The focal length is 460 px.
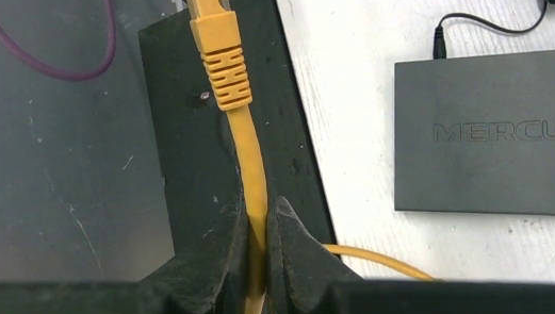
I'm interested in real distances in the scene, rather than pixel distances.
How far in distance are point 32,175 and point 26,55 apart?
12.7cm

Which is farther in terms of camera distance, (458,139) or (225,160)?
(225,160)

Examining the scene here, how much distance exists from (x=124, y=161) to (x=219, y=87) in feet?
1.094

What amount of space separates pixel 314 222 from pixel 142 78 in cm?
20.9

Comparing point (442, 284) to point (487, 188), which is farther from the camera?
point (487, 188)

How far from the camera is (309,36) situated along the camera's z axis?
0.366 m

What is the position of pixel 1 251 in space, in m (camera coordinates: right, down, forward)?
(-0.278, 0.096, 0.457)

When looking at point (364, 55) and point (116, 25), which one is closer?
point (364, 55)

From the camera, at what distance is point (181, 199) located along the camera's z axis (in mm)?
386

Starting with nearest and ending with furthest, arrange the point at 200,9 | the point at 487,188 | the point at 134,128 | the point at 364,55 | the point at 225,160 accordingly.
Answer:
the point at 200,9 < the point at 487,188 < the point at 364,55 < the point at 225,160 < the point at 134,128

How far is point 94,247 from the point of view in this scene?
16.30 inches

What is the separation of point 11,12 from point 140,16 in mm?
182

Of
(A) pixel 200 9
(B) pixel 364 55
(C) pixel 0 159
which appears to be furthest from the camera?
(C) pixel 0 159

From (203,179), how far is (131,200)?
7.6 cm

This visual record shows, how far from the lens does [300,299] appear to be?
0.219ft

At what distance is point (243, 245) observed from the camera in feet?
0.360

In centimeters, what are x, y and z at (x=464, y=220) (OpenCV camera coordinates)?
(12.3, 4.2, 30.7)

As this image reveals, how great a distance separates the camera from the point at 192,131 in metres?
0.391

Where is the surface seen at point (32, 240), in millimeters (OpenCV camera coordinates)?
(-239, 81, 443)

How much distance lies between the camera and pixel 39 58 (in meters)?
0.474

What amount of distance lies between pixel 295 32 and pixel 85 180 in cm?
23.6

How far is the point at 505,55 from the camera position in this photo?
28.9 centimetres

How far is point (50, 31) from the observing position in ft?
1.551
